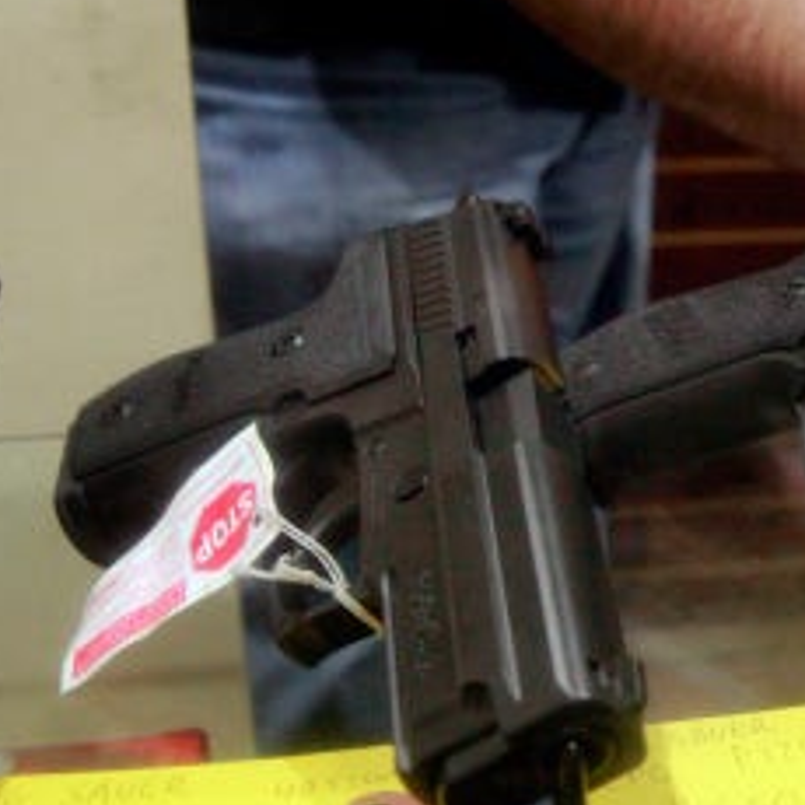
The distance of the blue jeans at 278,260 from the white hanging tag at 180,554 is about 32.1 centimeters.
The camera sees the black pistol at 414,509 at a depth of 55.2 centimeters.
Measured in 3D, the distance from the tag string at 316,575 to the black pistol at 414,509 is 3.4 centimeters.
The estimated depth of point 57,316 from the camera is 79.6 centimeters.
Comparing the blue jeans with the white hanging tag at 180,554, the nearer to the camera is the white hanging tag.
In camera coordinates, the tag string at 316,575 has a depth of 56.2 centimeters.
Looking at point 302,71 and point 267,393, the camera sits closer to point 267,393.
